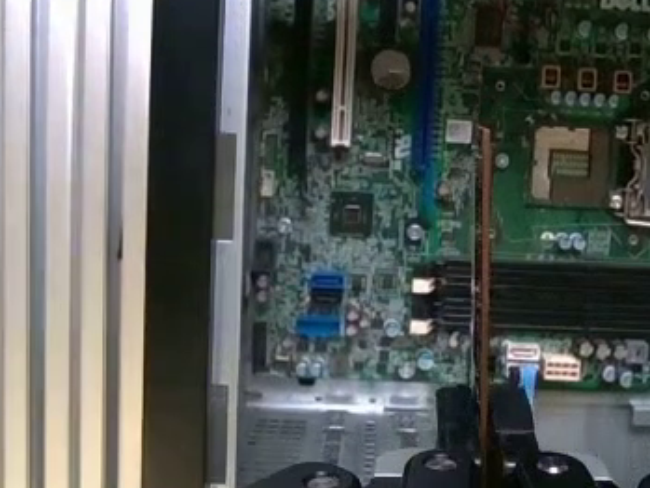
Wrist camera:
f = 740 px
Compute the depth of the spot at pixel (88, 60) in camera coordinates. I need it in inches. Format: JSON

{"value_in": 15.2}

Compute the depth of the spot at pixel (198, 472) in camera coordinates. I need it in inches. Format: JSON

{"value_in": 9.3}

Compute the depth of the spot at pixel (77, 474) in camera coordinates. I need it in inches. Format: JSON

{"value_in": 16.9}

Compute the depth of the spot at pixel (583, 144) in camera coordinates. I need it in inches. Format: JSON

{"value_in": 14.1}

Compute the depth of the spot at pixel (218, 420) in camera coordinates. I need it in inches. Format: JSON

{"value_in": 9.3}

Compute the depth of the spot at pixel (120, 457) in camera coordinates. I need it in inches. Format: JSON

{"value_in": 16.7}

